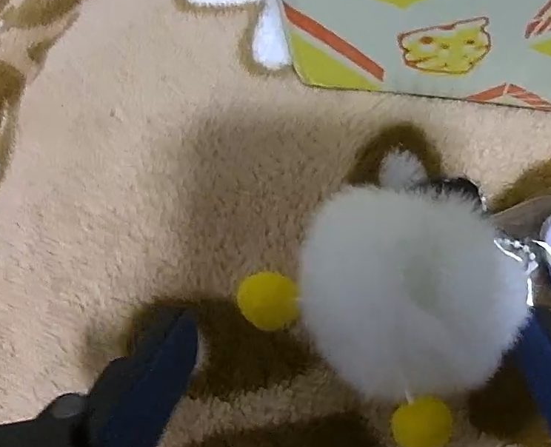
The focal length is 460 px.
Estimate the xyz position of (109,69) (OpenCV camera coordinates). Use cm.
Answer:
(-7.6, -6.6, 18.8)

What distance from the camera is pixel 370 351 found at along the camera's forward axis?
0.10 m

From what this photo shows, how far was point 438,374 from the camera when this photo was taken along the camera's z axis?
98 millimetres

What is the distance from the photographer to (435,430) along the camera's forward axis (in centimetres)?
10.0

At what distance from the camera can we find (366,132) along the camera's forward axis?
0.15 m

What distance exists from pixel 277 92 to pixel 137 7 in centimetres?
9.6

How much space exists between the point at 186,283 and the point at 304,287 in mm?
57

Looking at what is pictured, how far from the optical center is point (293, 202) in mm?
148

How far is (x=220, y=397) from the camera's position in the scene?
13.6 cm

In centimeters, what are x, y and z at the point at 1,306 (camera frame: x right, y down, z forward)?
(-12.0, 3.7, 17.0)

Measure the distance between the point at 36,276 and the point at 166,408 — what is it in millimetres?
103

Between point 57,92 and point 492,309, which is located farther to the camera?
point 57,92

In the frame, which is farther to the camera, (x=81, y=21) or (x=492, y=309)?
(x=81, y=21)

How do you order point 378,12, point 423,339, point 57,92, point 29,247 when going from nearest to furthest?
point 423,339 → point 378,12 → point 29,247 → point 57,92

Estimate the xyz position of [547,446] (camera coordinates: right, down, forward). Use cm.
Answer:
(8.3, 7.5, 11.5)

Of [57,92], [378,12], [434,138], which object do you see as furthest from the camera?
[57,92]

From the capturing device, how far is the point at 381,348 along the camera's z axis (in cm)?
9.7

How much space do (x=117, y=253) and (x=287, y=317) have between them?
0.07m

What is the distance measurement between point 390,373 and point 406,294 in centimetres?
2.0

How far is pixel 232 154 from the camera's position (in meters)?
0.16

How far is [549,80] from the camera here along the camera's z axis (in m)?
0.12

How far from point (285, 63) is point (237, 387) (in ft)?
0.38
